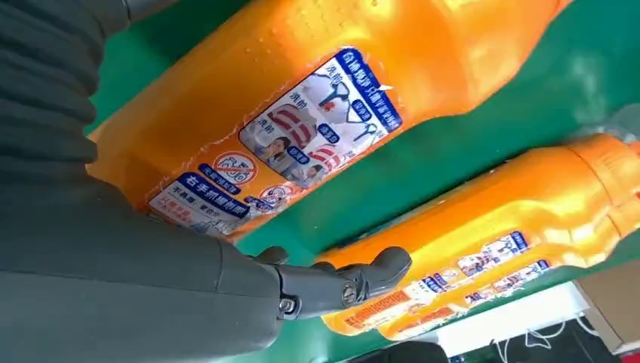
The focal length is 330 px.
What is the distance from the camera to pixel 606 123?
0.807ft

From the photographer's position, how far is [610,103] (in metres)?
0.23

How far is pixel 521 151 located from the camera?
0.832 ft

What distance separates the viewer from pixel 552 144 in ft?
0.83
